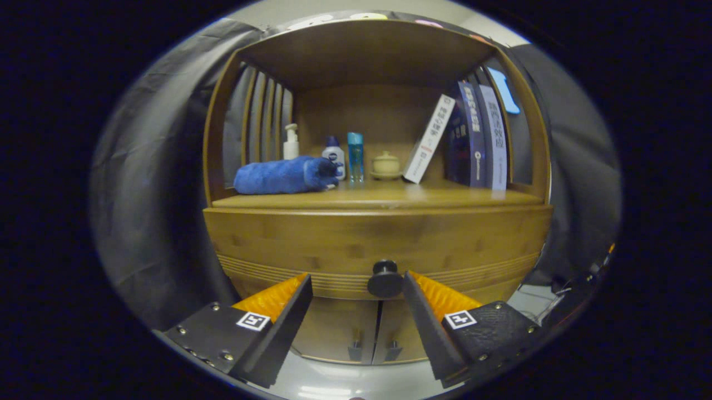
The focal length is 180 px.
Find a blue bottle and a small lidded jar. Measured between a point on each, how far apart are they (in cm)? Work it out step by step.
Blue bottle: at (355, 155), depth ~ 43.9 cm
Small lidded jar: at (386, 165), depth ~ 42.1 cm
Offset in the image plane ~ 8.1 cm
Depth offset = 43.9 - 42.1 = 1.8 cm
Total distance = sqrt(offset in the image plane**2 + depth offset**2) = sqrt(8.1**2 + 1.8**2) = 8.3 cm
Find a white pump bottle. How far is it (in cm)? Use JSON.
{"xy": [290, 142], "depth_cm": 41.8}
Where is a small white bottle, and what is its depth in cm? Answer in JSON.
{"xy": [332, 154], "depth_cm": 44.8}
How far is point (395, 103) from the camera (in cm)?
46.7
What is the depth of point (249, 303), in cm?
8.2
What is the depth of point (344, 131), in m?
0.498
